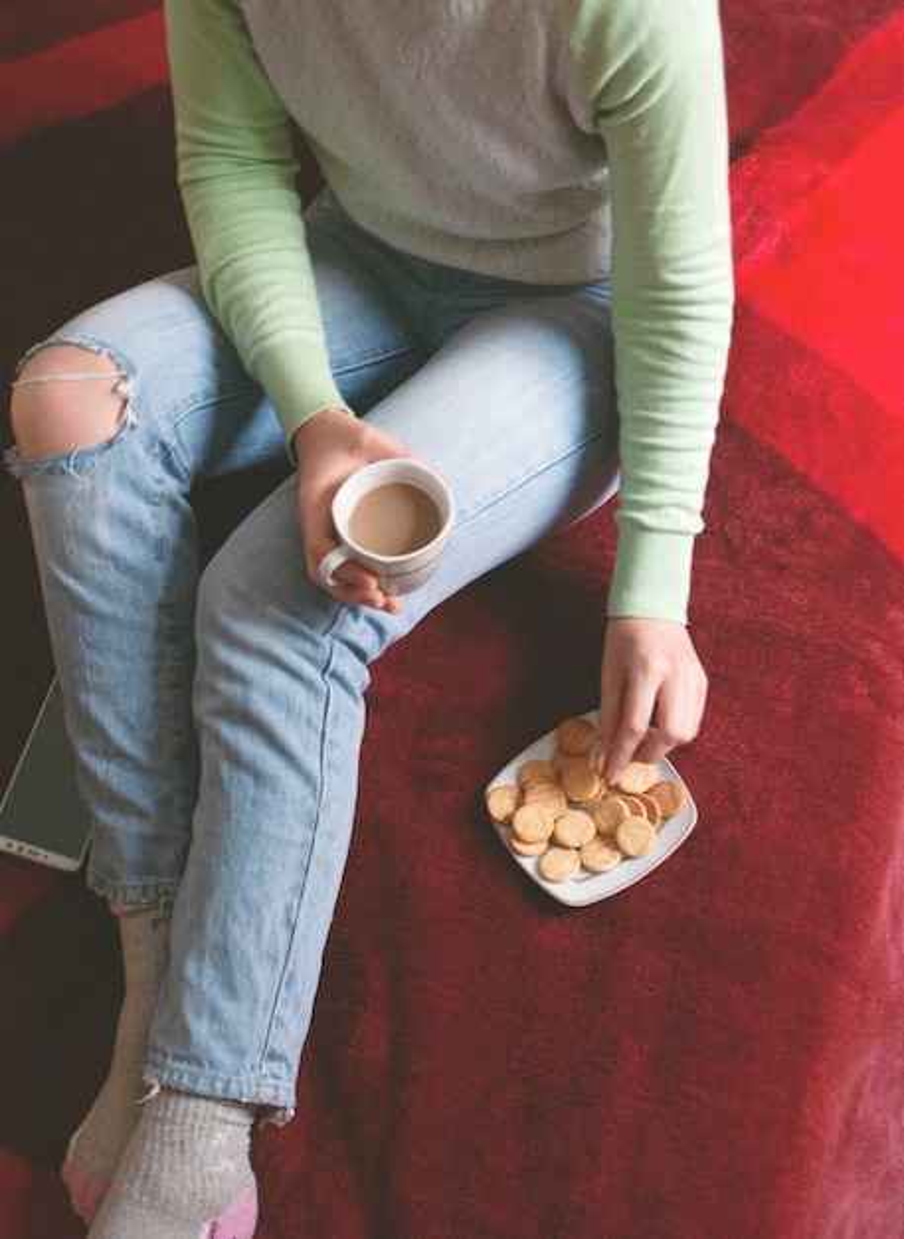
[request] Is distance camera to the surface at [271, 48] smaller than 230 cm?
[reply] Yes.
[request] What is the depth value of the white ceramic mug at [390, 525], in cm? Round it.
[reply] The camera is 122 cm from the white ceramic mug at [390, 525].
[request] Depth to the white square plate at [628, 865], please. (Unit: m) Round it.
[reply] Maybe 1.40 m.
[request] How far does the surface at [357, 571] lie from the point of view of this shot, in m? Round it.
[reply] I'd estimate 1.21 m.
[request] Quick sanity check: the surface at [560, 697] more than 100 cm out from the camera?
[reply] Yes.
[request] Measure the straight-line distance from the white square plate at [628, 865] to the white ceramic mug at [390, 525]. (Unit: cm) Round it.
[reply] 37 cm or so.
